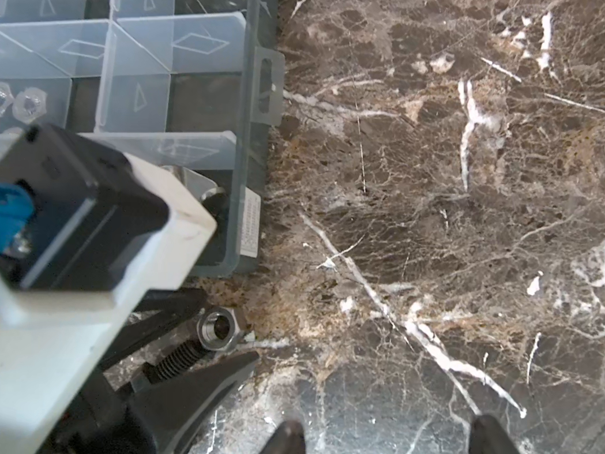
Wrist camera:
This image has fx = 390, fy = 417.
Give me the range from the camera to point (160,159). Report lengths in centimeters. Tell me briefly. The distance between the lens and point (160,159) is 25.7 centimeters.
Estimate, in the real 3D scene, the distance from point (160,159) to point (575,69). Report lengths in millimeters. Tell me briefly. The distance of point (160,159) from point (575,69) is about 267 millimeters.
